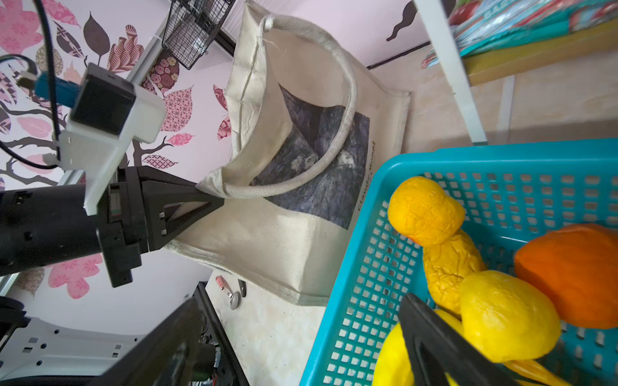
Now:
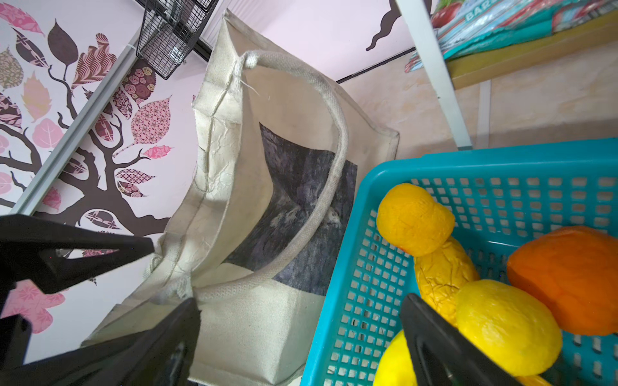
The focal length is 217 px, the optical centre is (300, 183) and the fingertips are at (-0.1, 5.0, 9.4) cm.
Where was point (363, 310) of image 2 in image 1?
[371, 294]
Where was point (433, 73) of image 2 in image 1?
[448, 69]
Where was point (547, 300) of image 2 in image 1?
[550, 293]
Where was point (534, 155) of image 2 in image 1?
[548, 152]
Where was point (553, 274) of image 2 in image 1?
[557, 268]
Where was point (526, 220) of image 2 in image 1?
[538, 217]
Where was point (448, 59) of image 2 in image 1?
[465, 56]
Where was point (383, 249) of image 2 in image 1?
[393, 239]
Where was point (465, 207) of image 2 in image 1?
[477, 202]
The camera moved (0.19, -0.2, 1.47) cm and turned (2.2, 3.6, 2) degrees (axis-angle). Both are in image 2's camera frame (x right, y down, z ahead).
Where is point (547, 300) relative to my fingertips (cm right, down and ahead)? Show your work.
Same point in image 1: (550, 293)
Lens distortion: small
With the camera's turn undone = (550, 293) rotated by (-2.2, -3.6, -2) degrees = (528, 288)
Disparity in x = 528 − 547 = -19 px
Pixels from centre = 528 − 300 = 228 px
Depth = (focal length × move right − pixels from centre × move ahead) / disparity = (217 × 0.19 − 228 × 1.47) / (-19) = (41.23 − 335.16) / (-19) = -293.93 / (-19) = 15.5 cm
Right of the camera ≈ 17.7 cm
Down from the camera ≈ 7.9 cm
Offset = (right, down, depth) − fingertips = (17.7, 7.9, 15.5) − (-0.1, 5.0, 9.4) = (17.8, 2.9, 6.1) cm
Between the fingers? no
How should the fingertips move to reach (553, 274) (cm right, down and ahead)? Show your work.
Same point in image 1: (557, 268)
Lens distortion: small
With the camera's turn undone = (557, 268) rotated by (-2.2, -3.6, -2) degrees = (532, 263)
Disparity in x = 532 − 553 = -21 px
Pixels from centre = 532 − 300 = 232 px
Depth = (focal length × move right − pixels from centre × move ahead) / disparity = (217 × 0.19 − 232 × 1.47) / (-21) = (41.23 − 341.04) / (-21) = -299.81 / (-21) = 14.3 cm
Right of the camera ≈ 16.7 cm
Down from the camera ≈ 5.6 cm
Offset = (right, down, depth) − fingertips = (16.7, 5.6, 14.3) − (-0.1, 5.0, 9.4) = (16.8, 0.6, 4.9) cm
Between the fingers? no
